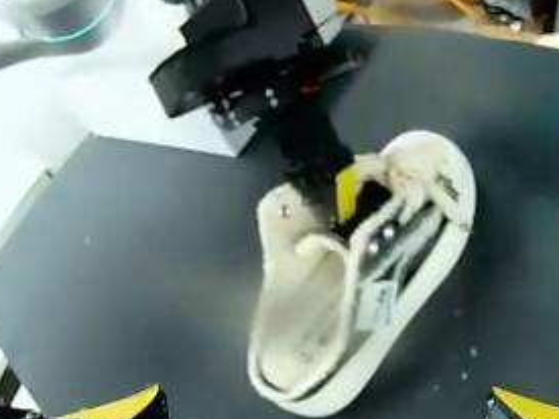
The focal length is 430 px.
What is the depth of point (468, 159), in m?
0.40
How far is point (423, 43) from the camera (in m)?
0.52
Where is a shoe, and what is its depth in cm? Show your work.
Location: (411, 251)
Edge pixels: (264, 200), (416, 313)
Span in the image = sqrt((416 - 264)^2 + (313 - 200)^2) = 189 px
Actual span ≈ 13.8 cm
Depth = focal length * actual span / span in the image = 430 * 13.8 / 189 = 31.4 cm
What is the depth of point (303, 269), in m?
0.31
